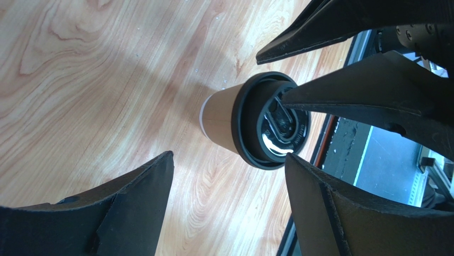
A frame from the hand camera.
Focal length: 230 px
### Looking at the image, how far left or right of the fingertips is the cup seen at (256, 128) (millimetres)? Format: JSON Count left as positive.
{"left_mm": -20}

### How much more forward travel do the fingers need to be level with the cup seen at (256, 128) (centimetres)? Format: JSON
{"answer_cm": 3.3}

